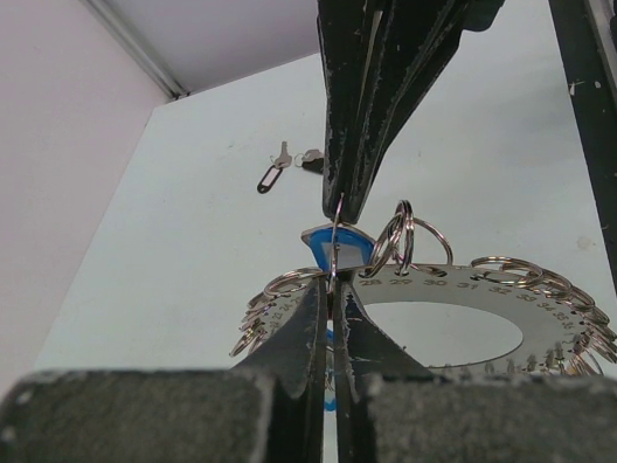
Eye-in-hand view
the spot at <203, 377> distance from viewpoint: 3.5 centimeters
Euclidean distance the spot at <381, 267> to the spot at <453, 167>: 36.5 centimeters
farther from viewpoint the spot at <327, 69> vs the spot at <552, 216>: The spot at <552, 216>
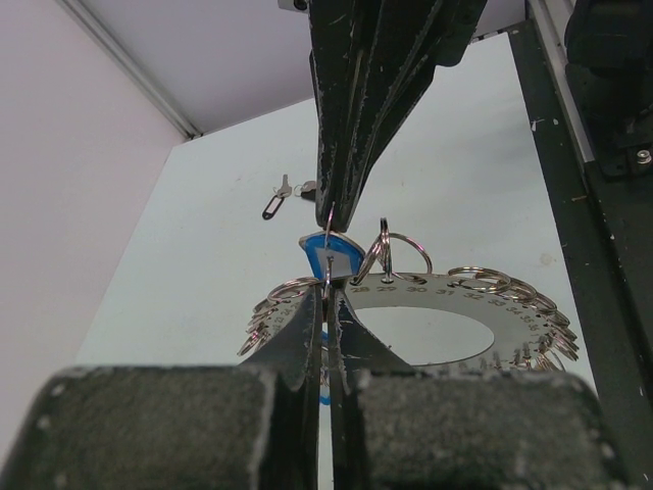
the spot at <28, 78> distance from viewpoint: 62.8 centimeters
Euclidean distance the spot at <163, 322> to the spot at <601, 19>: 61.3 centimeters
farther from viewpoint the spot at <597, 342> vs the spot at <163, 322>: The spot at <163, 322>
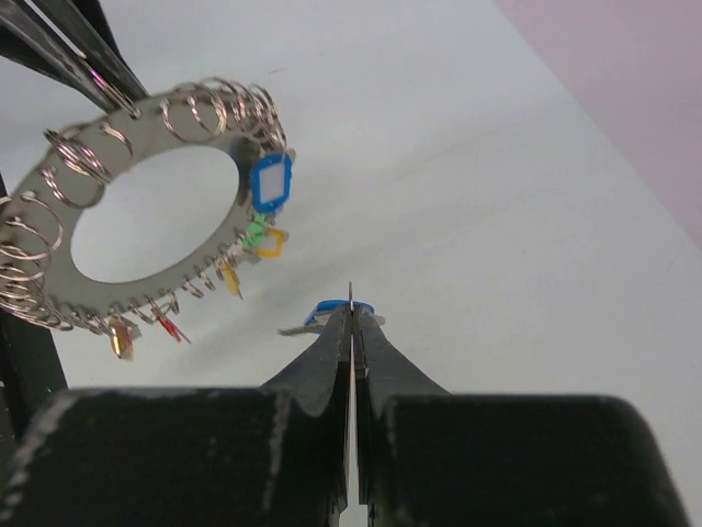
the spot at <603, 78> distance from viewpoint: 55.8 centimeters
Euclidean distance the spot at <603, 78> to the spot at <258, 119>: 55.0 centimeters
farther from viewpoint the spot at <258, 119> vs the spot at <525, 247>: The spot at <525, 247>
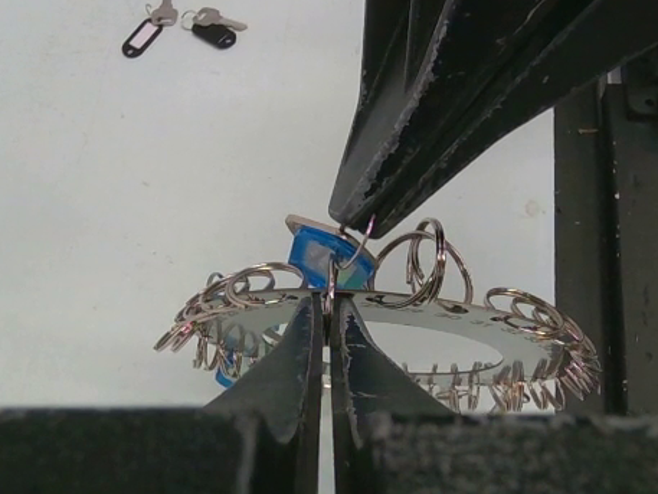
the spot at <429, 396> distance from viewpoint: 8.6 centimeters
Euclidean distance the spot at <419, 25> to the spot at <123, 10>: 54.5 centimeters
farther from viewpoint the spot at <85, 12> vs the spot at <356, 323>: The spot at <85, 12>
